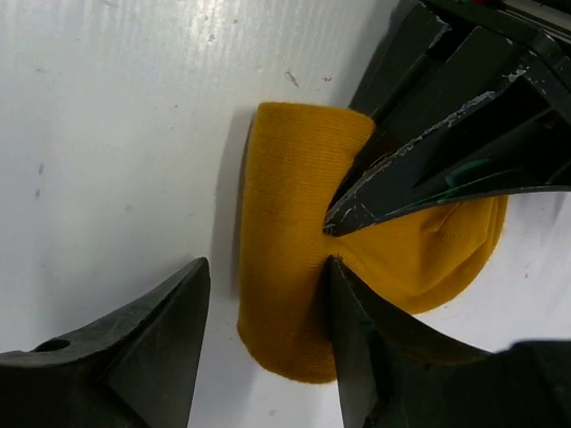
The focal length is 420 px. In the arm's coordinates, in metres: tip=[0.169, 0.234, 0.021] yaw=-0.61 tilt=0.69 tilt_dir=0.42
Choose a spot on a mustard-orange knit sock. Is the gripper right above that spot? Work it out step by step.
Mustard-orange knit sock: at (416, 259)
Where the gripper would land: (266, 268)
Error right in the picture ≈ 0.079 m
Error up in the picture ≈ -0.013 m, ignoring height (the point only appears above the landing spot because of the viewpoint)
Picture right, in the arm's axes = (cos(yaw), sin(yaw)) = (cos(-0.61), sin(-0.61)) = (0.820, -0.573)
Picture up, in the arm's axes = (-sin(yaw), cos(yaw)) = (0.573, 0.820)
Move = error right × picture right + error up × picture up = 0.079 × (0.820, -0.573) + (-0.013) × (0.573, 0.820) = (0.057, -0.056) m
Target = tip + move = (0.169, 0.234) + (0.057, -0.056) = (0.226, 0.178) m
Distance to move = √(0.057² + (-0.056)²) = 0.080 m
Lined up (within 0.02 m)? 0.080 ≥ 0.02, so no
